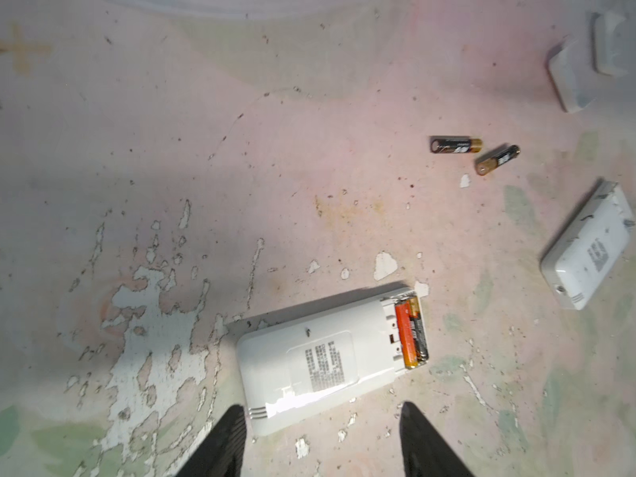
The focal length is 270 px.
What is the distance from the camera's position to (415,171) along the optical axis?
211 mm

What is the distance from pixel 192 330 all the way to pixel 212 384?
0.106ft

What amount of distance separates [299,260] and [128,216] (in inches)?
3.93

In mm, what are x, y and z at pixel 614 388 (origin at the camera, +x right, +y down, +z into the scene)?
(309, 145, 265)

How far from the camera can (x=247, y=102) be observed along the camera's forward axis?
176 mm

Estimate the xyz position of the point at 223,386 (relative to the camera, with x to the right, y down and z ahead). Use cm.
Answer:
(-5.7, 8.3, 15.5)

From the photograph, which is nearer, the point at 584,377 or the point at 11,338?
the point at 11,338

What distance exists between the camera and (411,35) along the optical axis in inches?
8.71

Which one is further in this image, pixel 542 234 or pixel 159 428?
pixel 542 234

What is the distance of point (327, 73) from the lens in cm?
19.5

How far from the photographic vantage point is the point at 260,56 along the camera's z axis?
0.182 meters

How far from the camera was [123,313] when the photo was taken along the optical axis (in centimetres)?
14.4

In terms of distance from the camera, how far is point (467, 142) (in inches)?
8.55

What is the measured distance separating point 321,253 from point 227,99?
0.352ft

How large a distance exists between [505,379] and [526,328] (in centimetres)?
4.8

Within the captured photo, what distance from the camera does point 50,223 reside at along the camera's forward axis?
0.456 feet

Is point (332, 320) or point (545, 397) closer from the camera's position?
point (332, 320)

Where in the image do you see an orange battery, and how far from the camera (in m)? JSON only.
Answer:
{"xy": [404, 334], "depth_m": 0.179}
